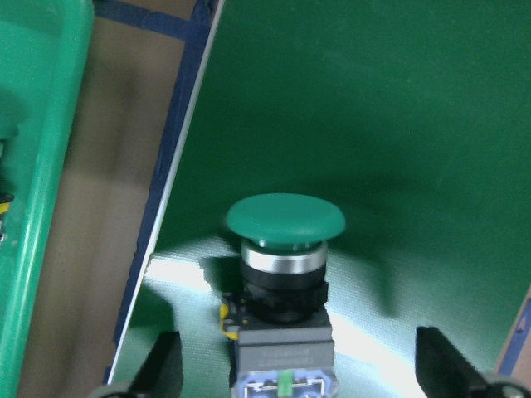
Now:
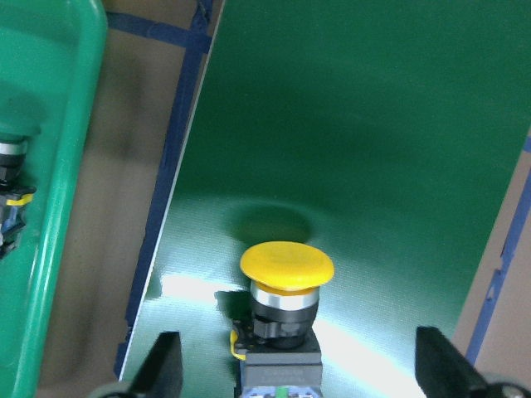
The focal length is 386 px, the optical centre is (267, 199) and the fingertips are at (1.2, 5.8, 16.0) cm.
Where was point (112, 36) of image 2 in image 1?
[101, 25]
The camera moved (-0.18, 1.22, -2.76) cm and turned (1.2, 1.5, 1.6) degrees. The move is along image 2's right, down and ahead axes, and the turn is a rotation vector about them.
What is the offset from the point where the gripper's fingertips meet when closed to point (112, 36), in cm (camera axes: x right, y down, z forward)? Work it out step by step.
In image 1: (101, 25)
Lens distortion: small
With the camera's turn undone = (101, 25) rotated by (-1.2, -1.5, -1.6) degrees = (86, 37)
Shift in x = 86 - 112 = -26 px
Pixels from centre = 86 - 267 = -181 px
Depth = (focal length · move right - pixels from centre · move ahead) / shift = (386 · (-0.18) - (-181) · (-2.76)) / (-26) = (-69.48 - 499.56) / (-26) = -569.04 / (-26) = 21.9 cm
Right of the camera = (x - centre x) · depth / focal length = (112 - 267) · 21.9 / 386 = -8.8 cm
Down from the camera = (y - centre y) · depth / focal length = (36 - 199) · 21.9 / 386 = -9.2 cm
From the fingertips = (right, down, depth) - fingertips = (-8.8, -9.2, 21.9) - (1.2, 5.8, 16.0) = (-10.0, -15.0, 5.9) cm
Between the fingers? no
